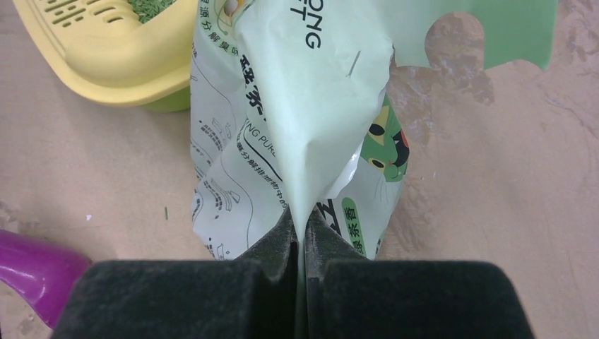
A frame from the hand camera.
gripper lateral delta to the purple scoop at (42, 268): left by 20.8 cm
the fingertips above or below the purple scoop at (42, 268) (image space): above
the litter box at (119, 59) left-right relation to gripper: left
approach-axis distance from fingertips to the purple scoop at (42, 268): 1.1 cm
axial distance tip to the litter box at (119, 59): 11.8 cm
